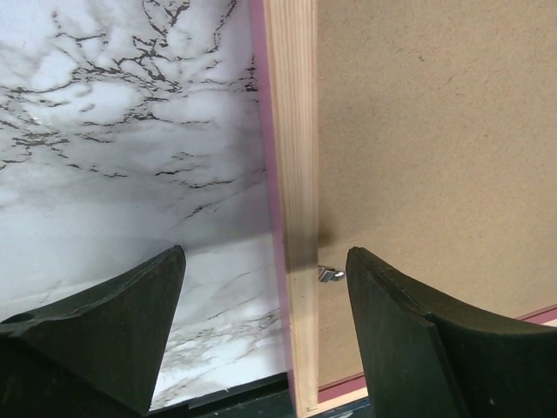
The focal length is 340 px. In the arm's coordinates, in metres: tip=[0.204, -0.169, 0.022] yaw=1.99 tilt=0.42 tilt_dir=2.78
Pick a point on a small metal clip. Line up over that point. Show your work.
Small metal clip: at (327, 274)
Spot straight below the gripper: (258, 238)
Error right in the image: about 0.034 m
Error up in the image: about -0.028 m
Image right, in the arm's axes = (cos(yaw), sin(yaw)) = (cos(1.99), sin(1.99)) = (-0.407, 0.913)
Image up, in the arm's axes = (-sin(yaw), cos(yaw)) = (-0.913, -0.407)
Move = error right * image right + error up * image up = 0.034 * (-0.407, 0.913) + (-0.028) * (-0.913, -0.407) = (0.012, 0.042) m
Target = tip + move = (0.204, -0.169) + (0.012, 0.042) = (0.216, -0.127) m
Distance to move = sqrt(0.012^2 + 0.042^2) = 0.044 m
Lined up before moving (within 0.02 m)? 0.044 >= 0.02, so no
